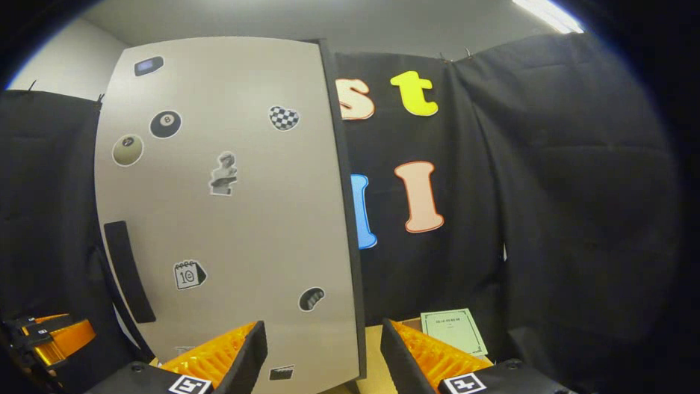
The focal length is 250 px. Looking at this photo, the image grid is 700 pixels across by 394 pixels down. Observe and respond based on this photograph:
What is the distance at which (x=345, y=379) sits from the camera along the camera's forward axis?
374 millimetres

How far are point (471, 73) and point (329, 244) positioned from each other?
119.2 cm

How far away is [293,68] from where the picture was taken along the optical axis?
35.4 centimetres

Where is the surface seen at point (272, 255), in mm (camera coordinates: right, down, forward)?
(-111, 94, 319)

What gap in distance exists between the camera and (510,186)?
80.9 cm

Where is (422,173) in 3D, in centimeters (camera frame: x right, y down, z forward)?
(30.0, -11.3, 95.5)

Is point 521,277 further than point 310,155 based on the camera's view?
Yes

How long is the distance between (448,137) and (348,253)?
872mm

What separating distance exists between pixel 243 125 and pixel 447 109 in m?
1.010

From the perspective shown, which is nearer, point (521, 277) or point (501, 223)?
point (521, 277)

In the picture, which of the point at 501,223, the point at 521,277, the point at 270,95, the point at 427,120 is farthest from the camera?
the point at 427,120

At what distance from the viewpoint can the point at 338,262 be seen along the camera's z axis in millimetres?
376

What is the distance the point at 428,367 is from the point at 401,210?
2.819 ft

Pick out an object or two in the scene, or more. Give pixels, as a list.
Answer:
- door (246, 220)

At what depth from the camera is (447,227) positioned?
95.5 cm

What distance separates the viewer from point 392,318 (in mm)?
876

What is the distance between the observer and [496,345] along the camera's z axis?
72.7 centimetres

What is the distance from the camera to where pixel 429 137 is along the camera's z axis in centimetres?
98.4
